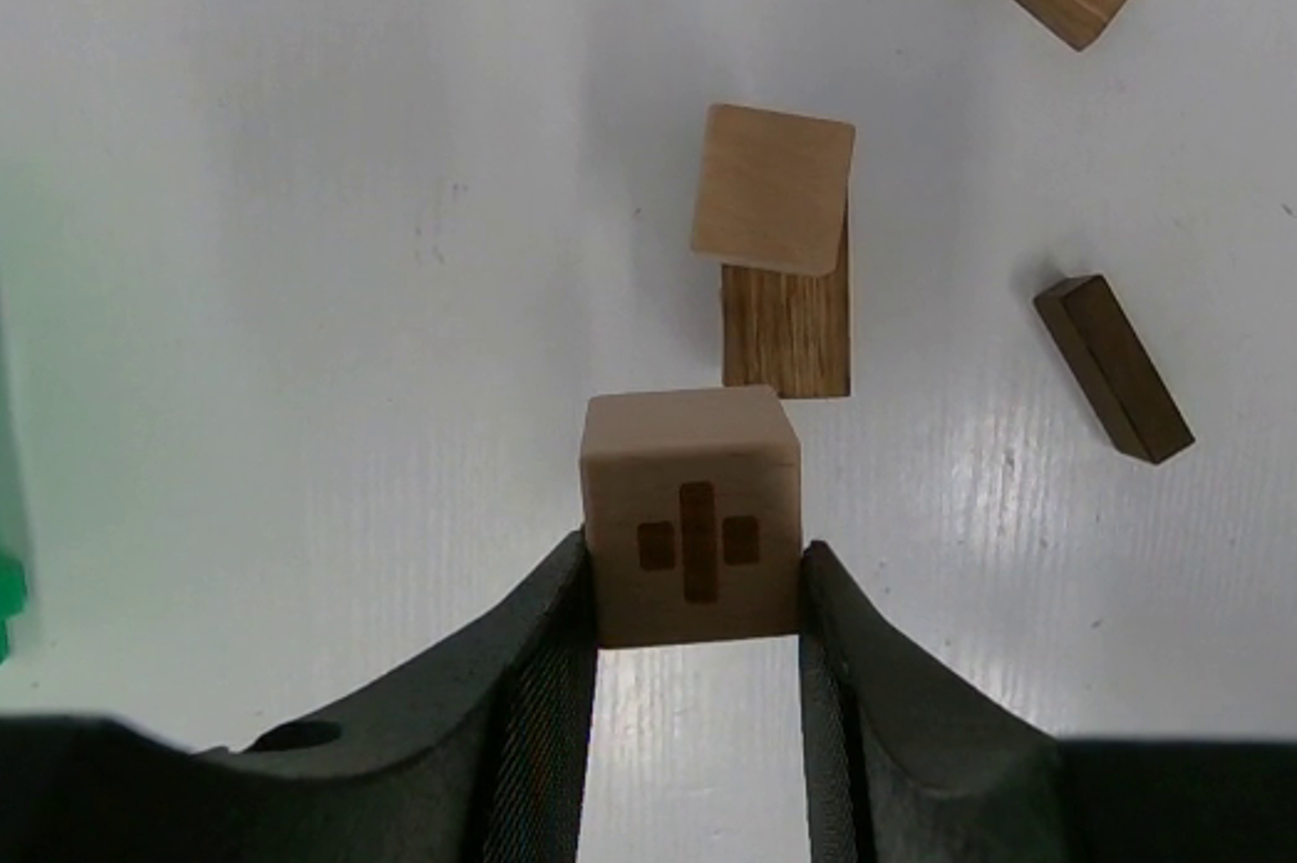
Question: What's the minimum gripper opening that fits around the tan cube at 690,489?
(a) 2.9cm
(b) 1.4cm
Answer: a

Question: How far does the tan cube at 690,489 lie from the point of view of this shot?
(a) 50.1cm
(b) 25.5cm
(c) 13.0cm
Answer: c

